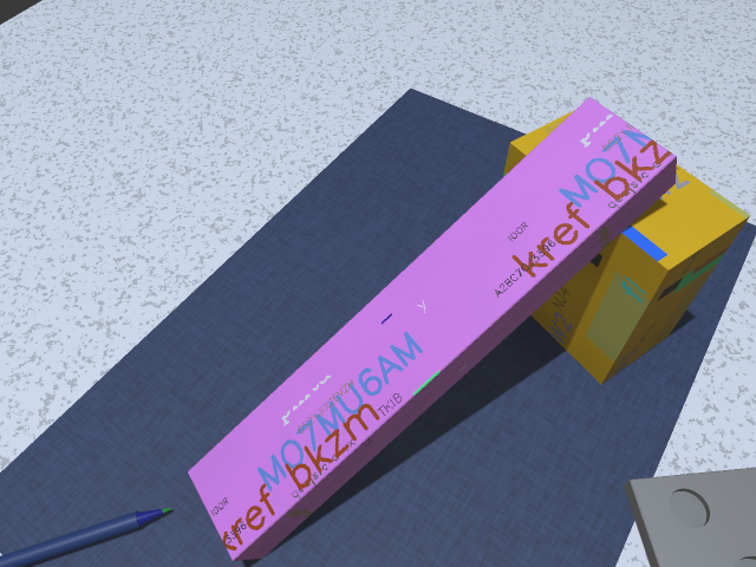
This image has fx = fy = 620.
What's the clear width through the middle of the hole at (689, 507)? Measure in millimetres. 19
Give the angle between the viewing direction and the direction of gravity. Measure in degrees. 37
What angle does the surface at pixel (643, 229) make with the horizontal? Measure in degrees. 0
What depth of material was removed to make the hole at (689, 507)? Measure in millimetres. 4
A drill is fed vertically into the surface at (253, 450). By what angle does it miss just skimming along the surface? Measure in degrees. 63
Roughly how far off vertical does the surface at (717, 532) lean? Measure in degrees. 90
